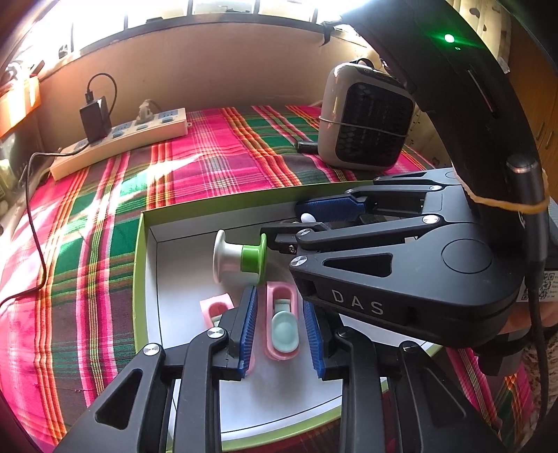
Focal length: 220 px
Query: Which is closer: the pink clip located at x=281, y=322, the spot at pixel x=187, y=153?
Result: the pink clip located at x=281, y=322
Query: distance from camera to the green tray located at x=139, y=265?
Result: 106 mm
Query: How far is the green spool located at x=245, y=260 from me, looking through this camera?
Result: 125 mm
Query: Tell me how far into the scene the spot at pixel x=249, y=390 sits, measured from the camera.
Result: 98 mm
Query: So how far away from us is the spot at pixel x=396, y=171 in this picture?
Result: 284 mm
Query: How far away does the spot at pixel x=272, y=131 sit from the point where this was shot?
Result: 307 mm
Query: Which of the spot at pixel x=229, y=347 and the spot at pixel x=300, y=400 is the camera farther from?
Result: the spot at pixel x=300, y=400
